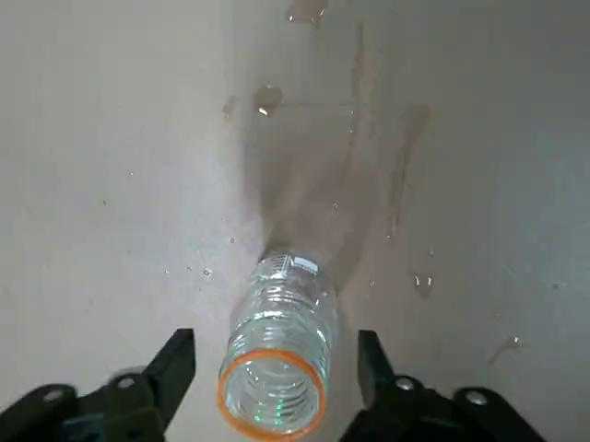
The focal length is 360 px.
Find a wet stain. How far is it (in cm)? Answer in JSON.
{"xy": [417, 115], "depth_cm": 19.8}
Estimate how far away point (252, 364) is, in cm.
15.2
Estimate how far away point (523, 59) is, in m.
0.187
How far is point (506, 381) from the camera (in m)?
0.240
